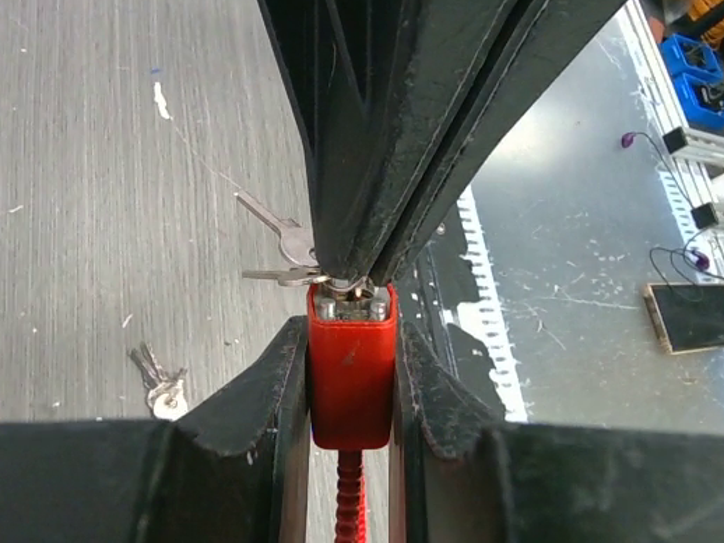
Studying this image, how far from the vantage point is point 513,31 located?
7.7 cm

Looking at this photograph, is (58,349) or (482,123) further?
(58,349)

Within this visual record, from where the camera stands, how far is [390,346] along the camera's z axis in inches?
4.37

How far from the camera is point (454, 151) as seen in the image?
0.092 meters

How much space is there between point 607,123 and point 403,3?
0.714 meters

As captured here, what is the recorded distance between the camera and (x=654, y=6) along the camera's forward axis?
3.114 meters

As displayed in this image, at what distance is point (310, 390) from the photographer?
94 mm

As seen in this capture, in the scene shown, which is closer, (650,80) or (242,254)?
(242,254)

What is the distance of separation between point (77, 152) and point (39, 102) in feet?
0.140

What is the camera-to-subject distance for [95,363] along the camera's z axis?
12.71 inches

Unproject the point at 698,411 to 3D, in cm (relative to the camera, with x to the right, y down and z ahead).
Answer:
(35.6, 14.8, 58.1)

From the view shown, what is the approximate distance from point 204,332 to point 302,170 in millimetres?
159

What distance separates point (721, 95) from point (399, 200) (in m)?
3.566

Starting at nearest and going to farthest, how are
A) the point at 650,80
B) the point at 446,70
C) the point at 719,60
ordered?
1. the point at 446,70
2. the point at 650,80
3. the point at 719,60

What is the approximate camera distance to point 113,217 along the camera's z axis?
1.176 feet

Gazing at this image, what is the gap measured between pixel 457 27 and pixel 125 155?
13.97 inches

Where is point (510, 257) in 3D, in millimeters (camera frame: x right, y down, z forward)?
(142, -13, 525)

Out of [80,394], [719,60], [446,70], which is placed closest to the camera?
[446,70]

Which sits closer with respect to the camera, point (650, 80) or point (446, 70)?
point (446, 70)

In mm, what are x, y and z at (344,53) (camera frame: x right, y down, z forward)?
(-3, -37, 91)

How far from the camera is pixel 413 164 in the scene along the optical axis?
0.092 meters

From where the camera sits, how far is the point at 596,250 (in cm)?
59.3

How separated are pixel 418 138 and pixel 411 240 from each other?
26 mm
